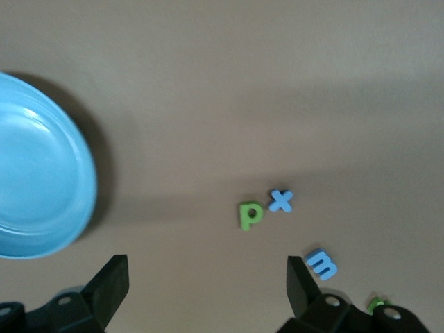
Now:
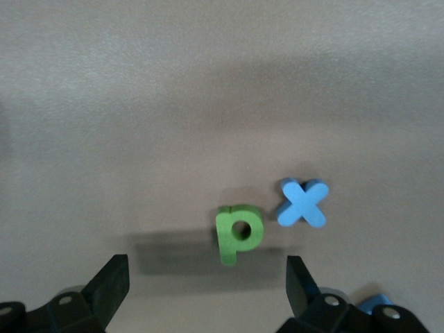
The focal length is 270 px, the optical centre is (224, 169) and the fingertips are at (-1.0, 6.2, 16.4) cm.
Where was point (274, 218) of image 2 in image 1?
[267, 207]
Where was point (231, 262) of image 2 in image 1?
[247, 229]
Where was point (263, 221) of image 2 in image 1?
[263, 209]
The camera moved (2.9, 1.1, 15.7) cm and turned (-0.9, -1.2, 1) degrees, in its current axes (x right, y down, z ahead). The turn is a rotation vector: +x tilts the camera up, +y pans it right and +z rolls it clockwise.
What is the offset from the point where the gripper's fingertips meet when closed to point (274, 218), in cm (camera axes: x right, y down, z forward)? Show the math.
Match in image 1: (267, 207)
Lens distortion: small
With the camera's turn undone = (267, 207) rotated by (0.9, 1.2, -1) degrees = (273, 202)
Shift in y = 202 - 218 = -16 px
Pixels from centre = 202 - 169 = 33 px
Depth = (focal length × move down - pixels from centre × move ahead) / shift = (270 × 1.1 - 33 × 15.7) / (-16) = (297 - 518.1) / (-16) = -221.1 / (-16) = 13.8 cm
Right of the camera = (x - centre x) × depth / focal length = (274 - 224) × 13.8 / 270 = 2.6 cm
Down from the camera = (y - centre y) × depth / focal length = (218 - 169) × 13.8 / 270 = 2.5 cm
Offset = (right, down, depth) - fingertips = (2.6, 2.5, 13.8) - (-1.0, 6.2, 16.4) = (3.6, -3.7, -2.6) cm
Between the fingers? no
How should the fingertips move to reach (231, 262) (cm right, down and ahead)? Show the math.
Match in image 1: (247, 229)
Lens distortion: small
With the camera's turn undone = (247, 229) rotated by (0.9, 1.2, -1) degrees = (254, 224)
Shift in y = 224 - 262 = -38 px
Pixels from centre = 224 - 169 = 55 px
Depth = (focal length × move down - pixels from centre × move ahead) / shift = (270 × 1.1 - 55 × 15.7) / (-38) = (297 - 863.5) / (-38) = -566.5 / (-38) = 14.9 cm
Right of the camera = (x - centre x) × depth / focal length = (231 - 224) × 14.9 / 270 = 0.4 cm
Down from the camera = (y - centre y) × depth / focal length = (262 - 169) × 14.9 / 270 = 5.1 cm
Offset = (right, down, depth) - fingertips = (0.4, 5.1, 14.9) - (-1.0, 6.2, 16.4) = (1.4, -1.1, -1.5) cm
Between the fingers? maybe
